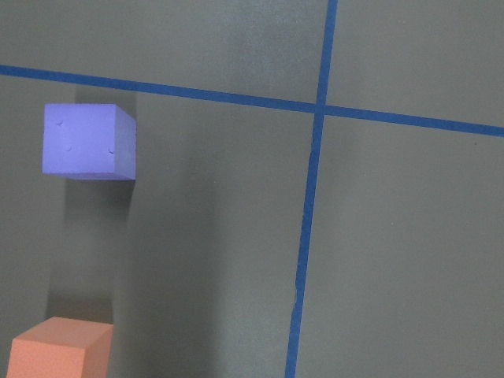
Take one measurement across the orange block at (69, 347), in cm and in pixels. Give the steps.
Physical size ≈ 8.3 cm
Edges: (12, 347), (109, 347)
Size in the image = 109 - 12 = 97 px
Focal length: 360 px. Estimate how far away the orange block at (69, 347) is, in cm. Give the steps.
Depth = focal length × physical size / size in the image = 360 × 8.3 / 97 = 30.8 cm
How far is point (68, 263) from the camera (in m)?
0.364
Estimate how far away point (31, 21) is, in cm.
37.9
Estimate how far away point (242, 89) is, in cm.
37.8
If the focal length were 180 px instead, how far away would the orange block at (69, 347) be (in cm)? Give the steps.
Depth = focal length × physical size / size in the image = 180 × 8.3 / 97 = 15.4 cm
